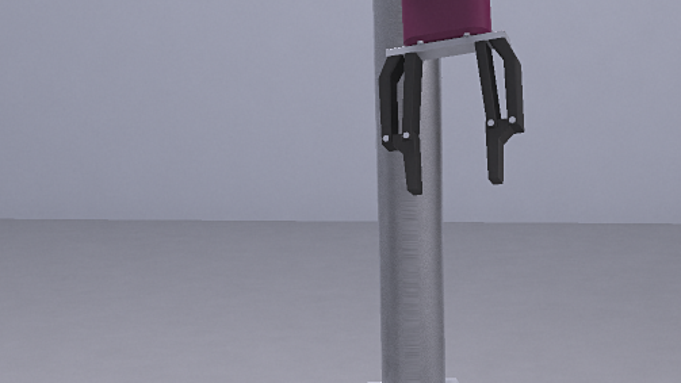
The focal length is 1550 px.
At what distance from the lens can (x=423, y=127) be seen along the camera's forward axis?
4.330 ft

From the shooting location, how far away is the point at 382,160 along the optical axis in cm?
133.7

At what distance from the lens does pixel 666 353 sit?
7.034ft

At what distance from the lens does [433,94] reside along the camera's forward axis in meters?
1.320
